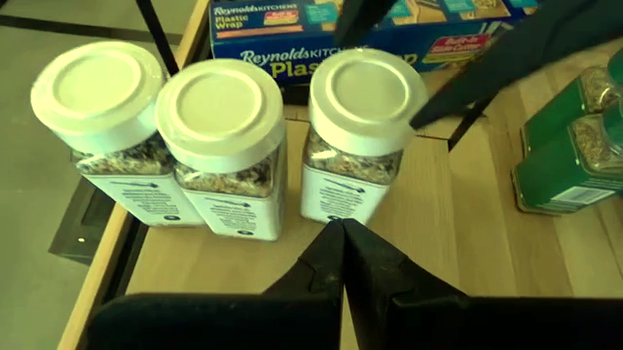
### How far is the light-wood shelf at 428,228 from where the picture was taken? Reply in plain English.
In camera coordinates, the light-wood shelf at 428,228 has a depth of 8.0 inches.

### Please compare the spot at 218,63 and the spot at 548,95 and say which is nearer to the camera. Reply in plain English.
Of the spot at 218,63 and the spot at 548,95, the one in front from the camera's view is the spot at 218,63.

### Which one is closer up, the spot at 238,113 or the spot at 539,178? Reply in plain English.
Weighing the spot at 238,113 against the spot at 539,178 for camera distance, the nearer is the spot at 238,113.

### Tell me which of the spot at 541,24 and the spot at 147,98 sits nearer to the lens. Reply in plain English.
Of the spot at 541,24 and the spot at 147,98, the one in front from the camera's view is the spot at 541,24.

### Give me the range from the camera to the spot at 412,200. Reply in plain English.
The distance between the camera and the spot at 412,200 comes out to 8.4 inches.

